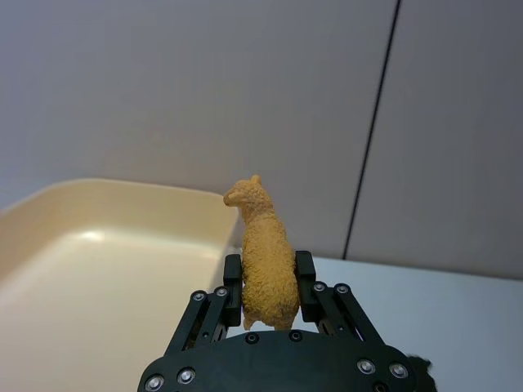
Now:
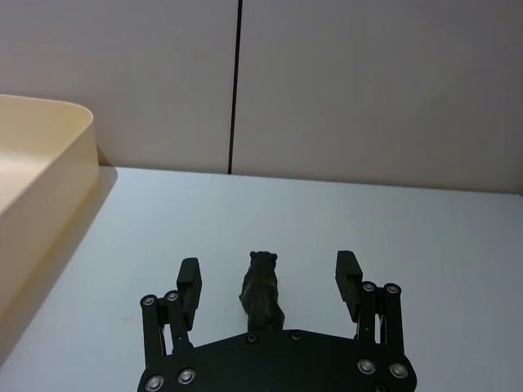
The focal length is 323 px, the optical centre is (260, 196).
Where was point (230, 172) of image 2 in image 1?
[344, 258]
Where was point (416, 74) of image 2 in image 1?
out of view
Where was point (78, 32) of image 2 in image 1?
[231, 138]
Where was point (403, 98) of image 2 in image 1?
out of view
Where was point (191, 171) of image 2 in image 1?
hidden
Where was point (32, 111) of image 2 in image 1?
[180, 199]
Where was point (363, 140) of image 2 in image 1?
[485, 232]
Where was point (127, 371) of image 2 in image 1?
out of view
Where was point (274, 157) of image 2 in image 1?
[390, 244]
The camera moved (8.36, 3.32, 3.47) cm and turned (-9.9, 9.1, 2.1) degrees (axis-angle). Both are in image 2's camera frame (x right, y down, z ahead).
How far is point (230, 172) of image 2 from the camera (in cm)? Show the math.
In image 1: (344, 258)
Lens distortion: small
With the camera's turn undone = (344, 258) rotated by (9.9, -9.1, -2.1) degrees = (291, 198)
Shift in x = 291 - 230 = 61 px
Pixels from centre = 291 - 260 = 31 px
Depth = (focal length × move right - pixels from centre × move ahead) / shift = (323 × 8.36 - 31 × 3.47) / 61 = (2700.28 - 107.57) / 61 = 2592.71 / 61 = 42.5 cm
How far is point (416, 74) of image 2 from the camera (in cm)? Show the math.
In image 1: out of view, so can't triangulate
Depth ≈ 34.2 cm
